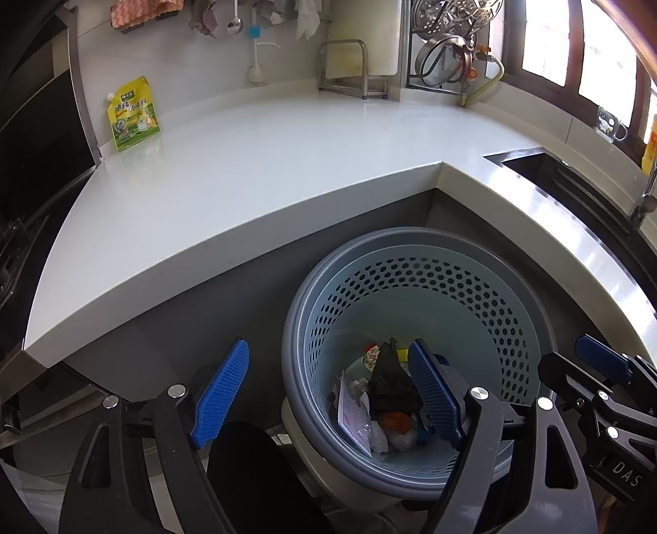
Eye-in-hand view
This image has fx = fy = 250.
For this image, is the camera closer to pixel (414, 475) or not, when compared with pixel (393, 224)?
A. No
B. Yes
B. Yes

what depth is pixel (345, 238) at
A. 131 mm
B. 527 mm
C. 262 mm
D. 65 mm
C. 262 mm

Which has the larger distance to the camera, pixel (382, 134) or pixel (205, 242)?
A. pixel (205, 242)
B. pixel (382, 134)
B. pixel (382, 134)

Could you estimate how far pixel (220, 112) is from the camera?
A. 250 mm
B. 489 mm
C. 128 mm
B. 489 mm

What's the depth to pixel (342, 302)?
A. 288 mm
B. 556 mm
A. 288 mm

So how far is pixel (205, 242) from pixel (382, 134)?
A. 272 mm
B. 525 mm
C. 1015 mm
A. 272 mm

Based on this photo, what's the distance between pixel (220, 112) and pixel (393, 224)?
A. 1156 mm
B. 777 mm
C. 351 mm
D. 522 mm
D. 522 mm

